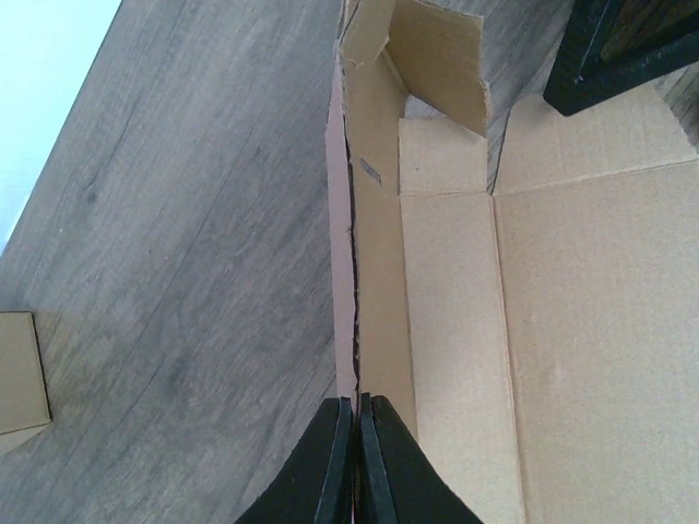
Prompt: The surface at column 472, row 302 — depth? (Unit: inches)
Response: about 8.6in

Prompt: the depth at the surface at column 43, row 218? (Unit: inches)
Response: about 16.6in

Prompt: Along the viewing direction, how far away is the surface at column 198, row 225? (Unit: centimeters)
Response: about 32.1cm

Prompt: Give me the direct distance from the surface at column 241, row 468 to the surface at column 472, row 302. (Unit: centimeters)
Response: about 18.9cm

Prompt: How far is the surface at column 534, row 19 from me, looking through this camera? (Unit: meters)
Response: about 0.221m

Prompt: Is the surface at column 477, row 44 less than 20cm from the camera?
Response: yes

